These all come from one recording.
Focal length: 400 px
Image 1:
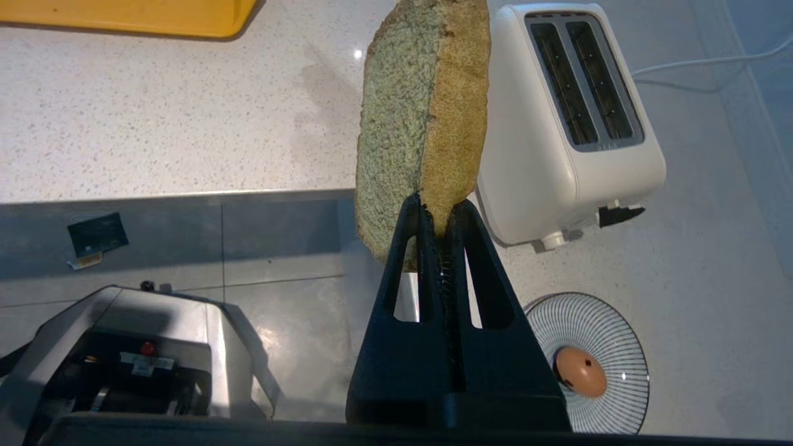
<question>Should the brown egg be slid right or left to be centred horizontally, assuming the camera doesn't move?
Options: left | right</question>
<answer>left</answer>
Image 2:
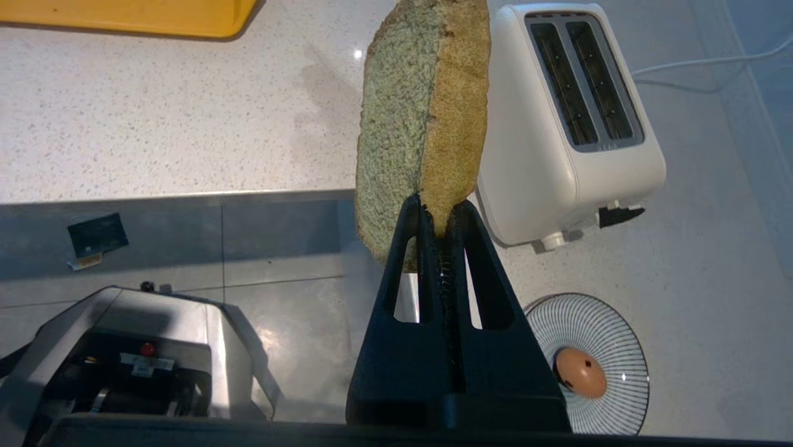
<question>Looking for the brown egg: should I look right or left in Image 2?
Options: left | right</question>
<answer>right</answer>
